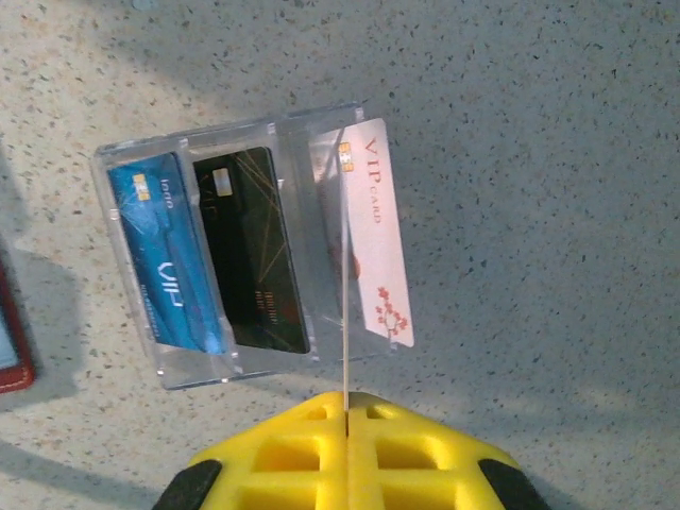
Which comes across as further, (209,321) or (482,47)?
(482,47)

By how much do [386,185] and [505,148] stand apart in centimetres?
12.2

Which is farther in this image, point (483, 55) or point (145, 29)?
point (483, 55)

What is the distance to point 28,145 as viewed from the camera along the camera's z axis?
0.188 meters

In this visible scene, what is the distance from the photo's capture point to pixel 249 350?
0.623 ft

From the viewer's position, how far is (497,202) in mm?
241

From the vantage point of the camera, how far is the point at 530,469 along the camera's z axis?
286 mm

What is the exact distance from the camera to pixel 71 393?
213 mm

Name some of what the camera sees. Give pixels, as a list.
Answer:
- thin card (346,368)

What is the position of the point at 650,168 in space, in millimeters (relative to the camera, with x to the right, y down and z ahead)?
(194, -57, 258)

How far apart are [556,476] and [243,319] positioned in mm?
255

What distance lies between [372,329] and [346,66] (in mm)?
132

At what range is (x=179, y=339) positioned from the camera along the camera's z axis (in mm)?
193

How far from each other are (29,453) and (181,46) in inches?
8.66

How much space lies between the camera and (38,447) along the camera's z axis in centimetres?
21.5

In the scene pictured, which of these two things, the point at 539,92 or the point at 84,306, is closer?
the point at 84,306

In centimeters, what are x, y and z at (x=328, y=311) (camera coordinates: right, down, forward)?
(-0.7, 2.7, 21.8)

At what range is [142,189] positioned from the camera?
17.5 cm
